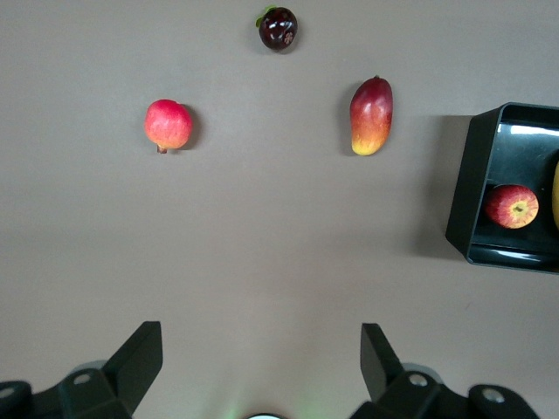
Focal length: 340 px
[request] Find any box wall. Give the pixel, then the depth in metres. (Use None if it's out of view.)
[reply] (476,187), 0.52 meters
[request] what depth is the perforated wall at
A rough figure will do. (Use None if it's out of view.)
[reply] None
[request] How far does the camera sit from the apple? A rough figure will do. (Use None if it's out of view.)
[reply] Roughly 0.53 meters from the viewpoint.
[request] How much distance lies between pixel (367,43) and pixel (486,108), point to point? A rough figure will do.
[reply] It comes to 0.23 meters.
